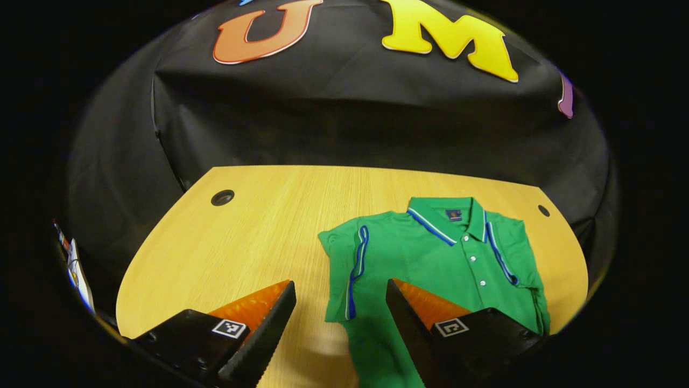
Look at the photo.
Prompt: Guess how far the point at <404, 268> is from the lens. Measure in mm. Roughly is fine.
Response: 185

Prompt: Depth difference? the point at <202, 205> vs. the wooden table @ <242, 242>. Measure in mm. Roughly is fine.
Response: 52

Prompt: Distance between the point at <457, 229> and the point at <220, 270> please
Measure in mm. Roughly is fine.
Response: 363

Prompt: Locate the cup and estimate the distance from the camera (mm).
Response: cup not visible

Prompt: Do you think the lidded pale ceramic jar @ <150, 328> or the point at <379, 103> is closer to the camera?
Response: lidded pale ceramic jar not found

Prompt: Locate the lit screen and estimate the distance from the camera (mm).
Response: no lit screen visible

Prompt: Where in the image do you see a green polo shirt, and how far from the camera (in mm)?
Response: <441, 253>, 198 millimetres

